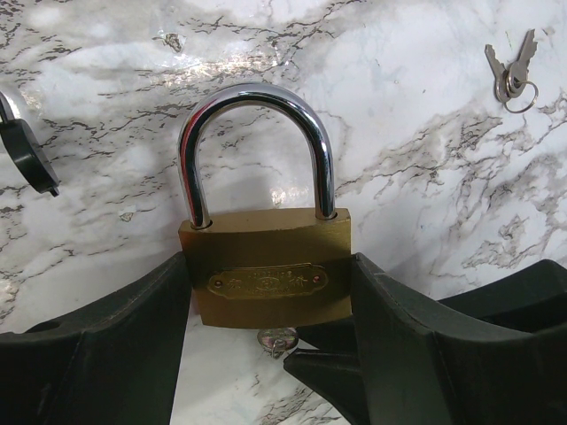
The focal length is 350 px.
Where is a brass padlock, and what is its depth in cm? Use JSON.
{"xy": [268, 267], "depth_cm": 13.5}
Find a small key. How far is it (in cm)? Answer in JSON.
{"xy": [497, 66], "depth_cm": 21.2}
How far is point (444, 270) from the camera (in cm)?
23.6
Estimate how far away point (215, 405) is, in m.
0.18
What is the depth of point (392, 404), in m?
0.09
